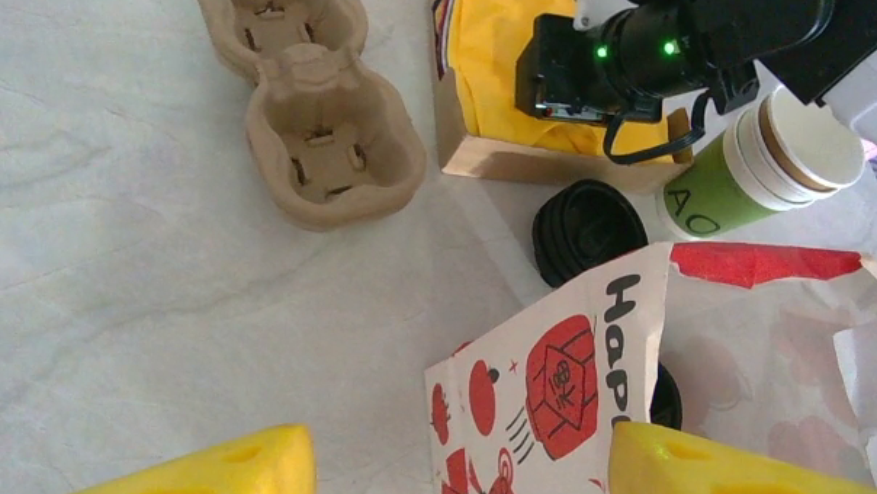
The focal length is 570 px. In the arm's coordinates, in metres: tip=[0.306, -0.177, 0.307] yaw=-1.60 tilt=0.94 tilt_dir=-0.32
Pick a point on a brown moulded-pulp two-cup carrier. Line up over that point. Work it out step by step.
Brown moulded-pulp two-cup carrier: pixel (334, 141)
Going straight down, the gripper lands at: (277, 487)
Offset right in the picture ~ 0.008 m
Offset up in the picture ~ 0.226 m
Picture right, in the arm's axes = (cos(yaw), sin(yaw)) = (cos(-1.60), sin(-1.60)) = (-0.029, -1.000)
Picture up, in the arm's axes = (-sin(yaw), cos(yaw)) = (1.000, -0.029)
Move = offset right * picture right + offset up * picture up = 0.008 * (-0.029, -1.000) + 0.226 * (1.000, -0.029) = (0.226, -0.015) m
Target = tip + move = (0.306, -0.177) + (0.226, -0.015) = (0.532, -0.192) m
Length of the move = sqrt(0.226**2 + (-0.015)**2) = 0.226 m
Already lined up (within 0.02 m)? 0.226 >= 0.02, so no
